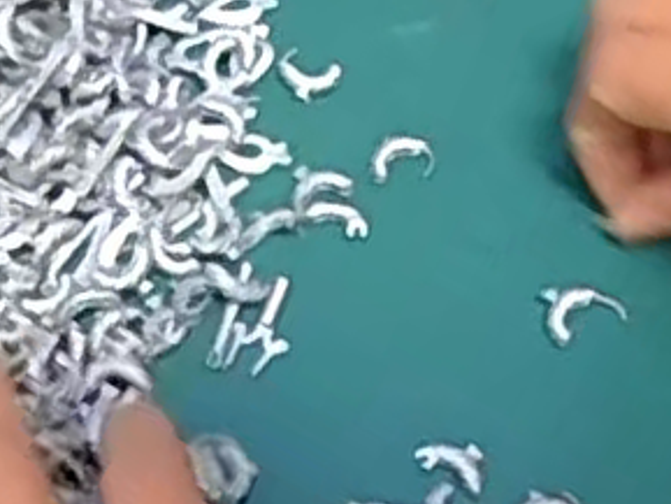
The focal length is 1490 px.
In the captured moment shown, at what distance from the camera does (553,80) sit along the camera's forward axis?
34.4 centimetres

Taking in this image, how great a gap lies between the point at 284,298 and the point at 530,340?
0.173ft

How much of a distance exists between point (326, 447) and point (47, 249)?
73 millimetres

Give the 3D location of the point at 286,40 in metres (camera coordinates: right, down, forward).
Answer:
(-0.011, -0.049, 0.346)

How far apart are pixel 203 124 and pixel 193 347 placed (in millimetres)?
52

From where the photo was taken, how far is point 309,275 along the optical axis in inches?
12.60

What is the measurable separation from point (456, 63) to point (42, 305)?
4.34 inches

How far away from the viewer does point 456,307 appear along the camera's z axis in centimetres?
32.1

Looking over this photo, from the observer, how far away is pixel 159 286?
12.44 inches

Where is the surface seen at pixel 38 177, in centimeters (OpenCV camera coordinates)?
(-6.4, -1.6, 31.8)

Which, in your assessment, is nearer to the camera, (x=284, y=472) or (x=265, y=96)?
(x=284, y=472)

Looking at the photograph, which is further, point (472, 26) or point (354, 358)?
point (472, 26)

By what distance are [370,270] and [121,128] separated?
0.063m

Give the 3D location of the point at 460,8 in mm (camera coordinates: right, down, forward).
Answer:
(30, -58, 352)

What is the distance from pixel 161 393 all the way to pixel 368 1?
4.33 inches

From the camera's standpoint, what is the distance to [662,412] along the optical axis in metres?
0.309

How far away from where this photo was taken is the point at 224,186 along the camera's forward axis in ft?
1.072

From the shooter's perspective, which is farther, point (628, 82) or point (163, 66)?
point (163, 66)

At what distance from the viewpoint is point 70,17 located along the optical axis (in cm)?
33.8

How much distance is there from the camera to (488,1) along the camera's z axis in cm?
35.3

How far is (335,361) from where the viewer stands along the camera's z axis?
314 millimetres
